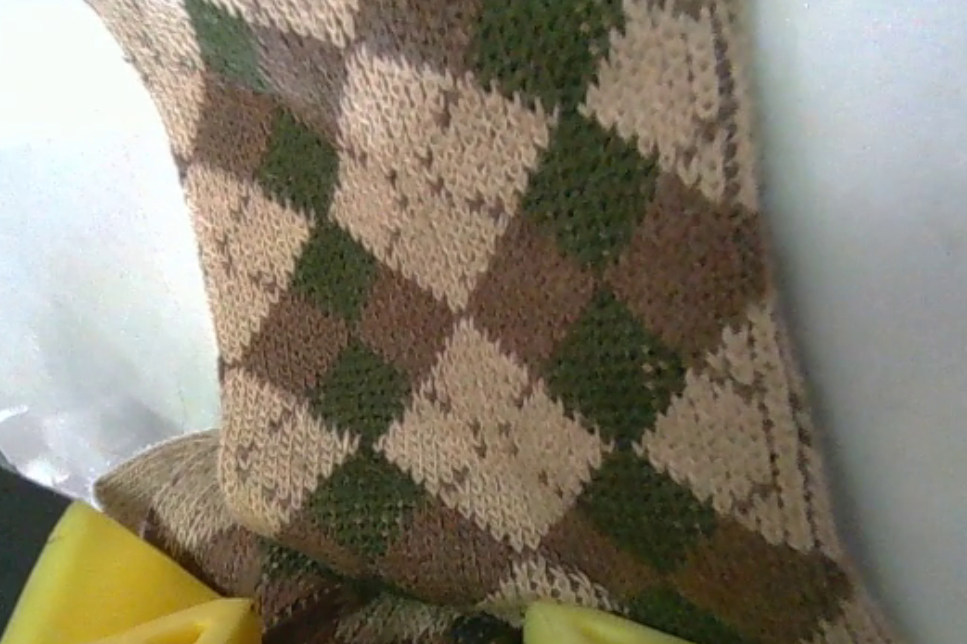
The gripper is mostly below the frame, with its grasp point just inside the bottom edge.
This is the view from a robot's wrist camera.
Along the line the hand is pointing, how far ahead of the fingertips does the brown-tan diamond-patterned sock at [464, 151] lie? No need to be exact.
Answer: About 1 cm.
